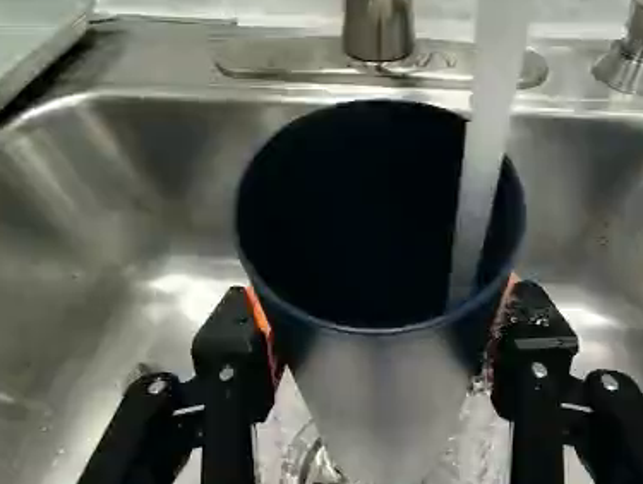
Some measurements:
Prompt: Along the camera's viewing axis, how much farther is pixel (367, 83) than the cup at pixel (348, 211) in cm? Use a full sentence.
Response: Depth-wise, pixel (367, 83) exceeds the cup at pixel (348, 211) by 12.1 cm.

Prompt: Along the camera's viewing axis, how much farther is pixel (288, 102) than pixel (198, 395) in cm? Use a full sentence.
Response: Depth-wise, pixel (288, 102) exceeds pixel (198, 395) by 16.7 cm.

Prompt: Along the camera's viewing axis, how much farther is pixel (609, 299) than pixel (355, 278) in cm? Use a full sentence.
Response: Depth-wise, pixel (609, 299) exceeds pixel (355, 278) by 15.7 cm.

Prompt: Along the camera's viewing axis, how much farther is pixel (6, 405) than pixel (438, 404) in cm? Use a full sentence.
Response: Depth-wise, pixel (6, 405) exceeds pixel (438, 404) by 22.3 cm.

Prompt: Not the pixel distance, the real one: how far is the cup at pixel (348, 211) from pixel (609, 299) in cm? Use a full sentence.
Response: In the real scene, the cup at pixel (348, 211) and pixel (609, 299) are separated by 31.7 cm, point to point.

